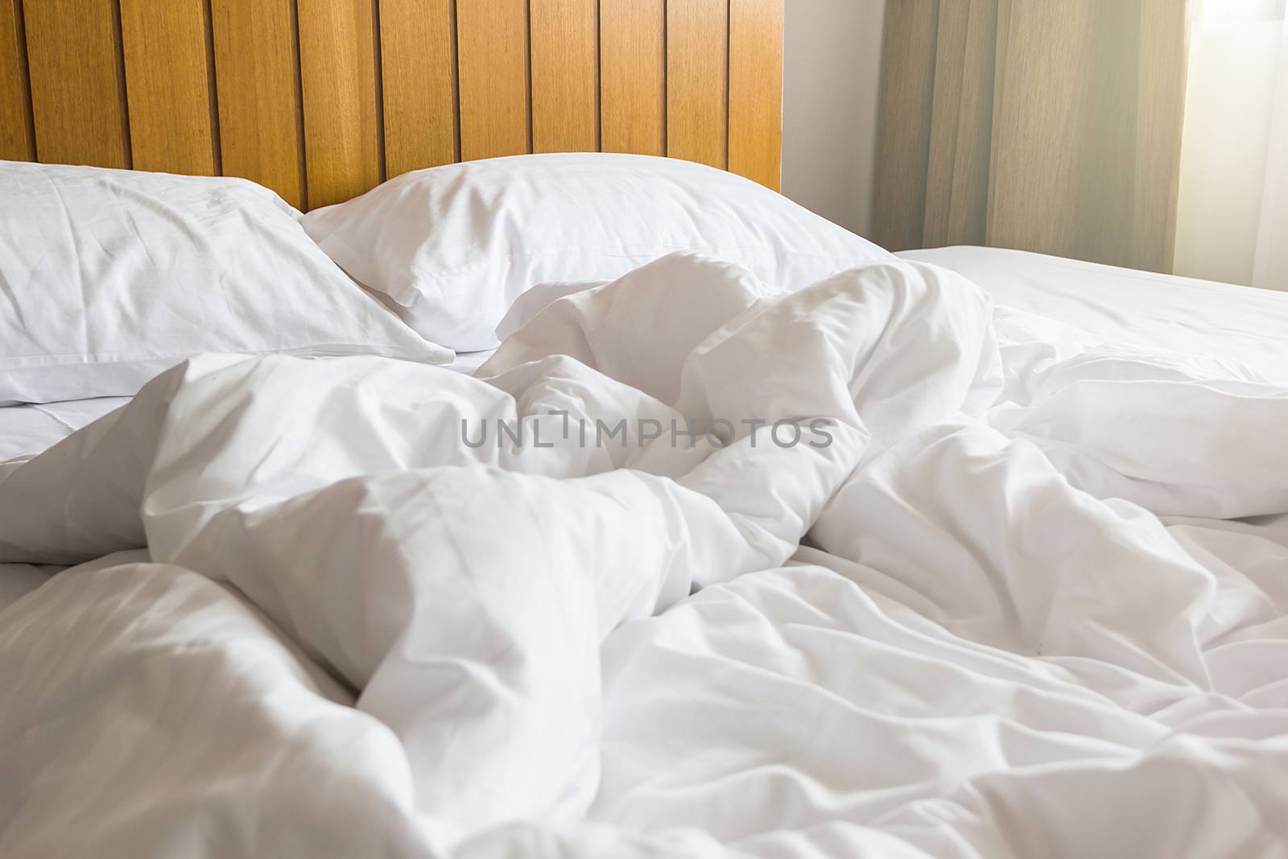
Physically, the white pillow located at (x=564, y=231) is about 0.63 metres in length.
